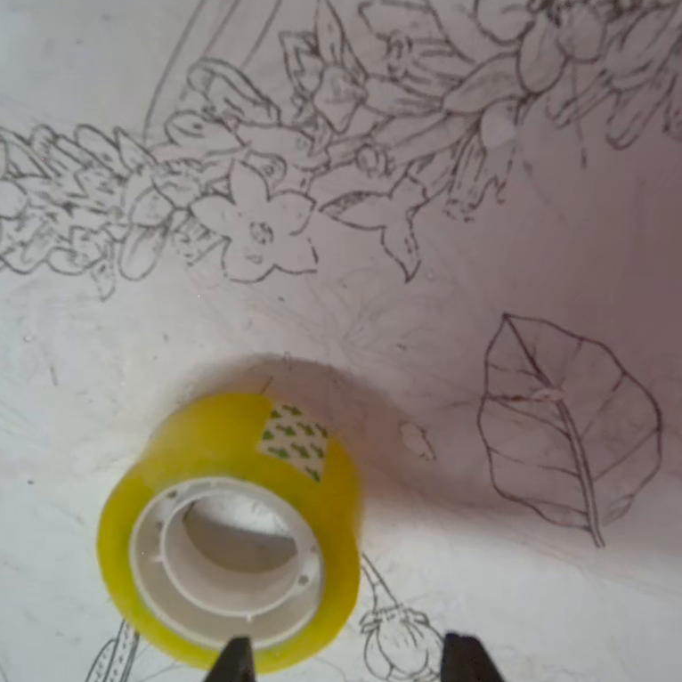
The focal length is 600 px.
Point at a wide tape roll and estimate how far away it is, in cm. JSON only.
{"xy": [247, 534], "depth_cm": 12.7}
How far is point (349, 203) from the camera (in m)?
0.105
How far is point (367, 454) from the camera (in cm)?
12.0
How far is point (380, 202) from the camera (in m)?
0.104
